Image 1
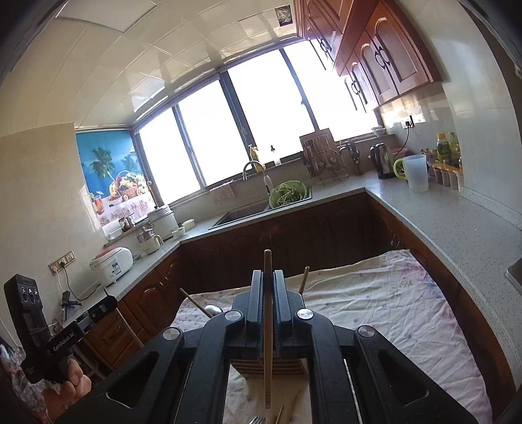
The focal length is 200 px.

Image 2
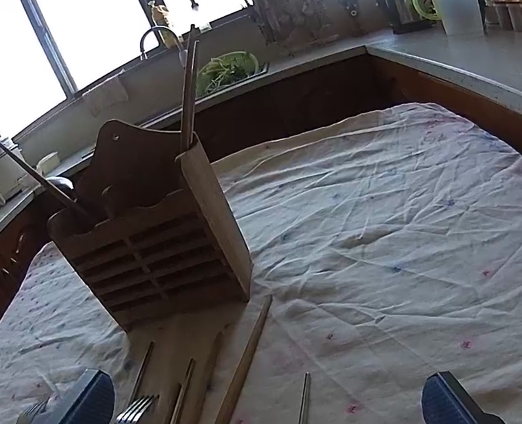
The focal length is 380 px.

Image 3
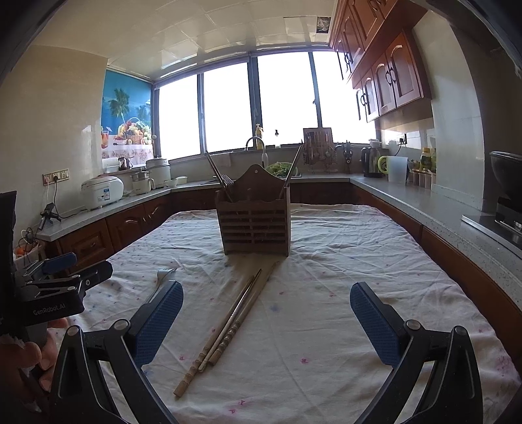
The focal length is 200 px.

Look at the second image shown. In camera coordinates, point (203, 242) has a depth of 30.4 centimeters.
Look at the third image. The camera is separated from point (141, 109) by 182.1 centimeters.
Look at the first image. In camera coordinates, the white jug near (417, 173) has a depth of 70.6 centimeters.
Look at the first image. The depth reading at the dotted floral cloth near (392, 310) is 35.3 centimeters.
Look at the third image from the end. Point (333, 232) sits 125.3 centimeters from the camera.
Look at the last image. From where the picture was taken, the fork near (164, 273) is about 33.8 centimeters away.
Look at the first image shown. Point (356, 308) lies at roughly 40.8 centimeters from the camera.
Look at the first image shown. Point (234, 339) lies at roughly 7.0 centimeters from the camera.
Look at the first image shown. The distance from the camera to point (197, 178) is 210.5 centimeters.
